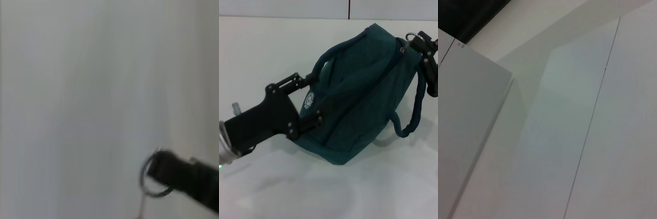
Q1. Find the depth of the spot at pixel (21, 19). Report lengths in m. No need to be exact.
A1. Depth: 0.76 m.

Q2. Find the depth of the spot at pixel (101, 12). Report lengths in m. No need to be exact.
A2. Depth: 1.01 m.

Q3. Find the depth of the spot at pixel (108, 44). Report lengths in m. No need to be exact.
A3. Depth: 1.02 m.

